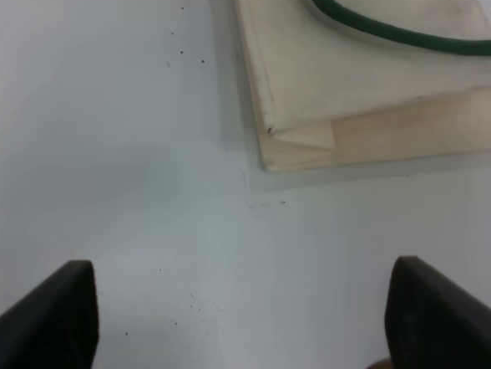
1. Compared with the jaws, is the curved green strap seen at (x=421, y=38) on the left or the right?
Right.
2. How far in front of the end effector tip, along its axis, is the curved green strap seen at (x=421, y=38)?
28.6 centimetres.
